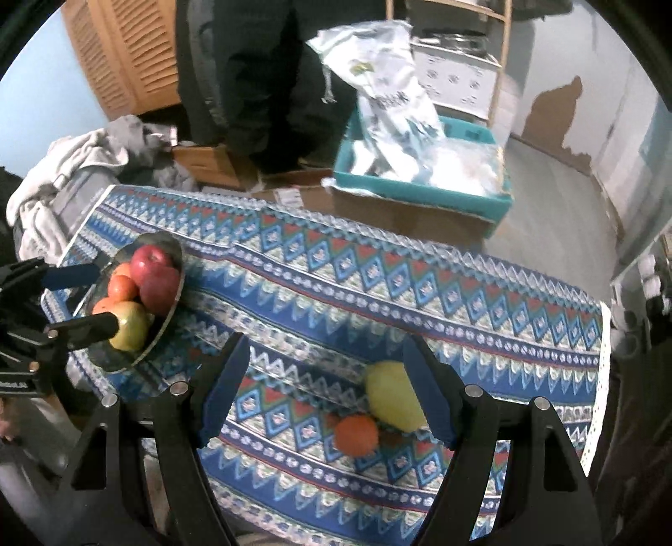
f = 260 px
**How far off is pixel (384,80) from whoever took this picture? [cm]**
41.0

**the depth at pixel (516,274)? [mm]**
278

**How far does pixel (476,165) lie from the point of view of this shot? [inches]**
15.7

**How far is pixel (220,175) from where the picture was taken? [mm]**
892

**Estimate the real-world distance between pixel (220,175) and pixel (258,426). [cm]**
90.6

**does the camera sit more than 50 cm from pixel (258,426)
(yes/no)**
no

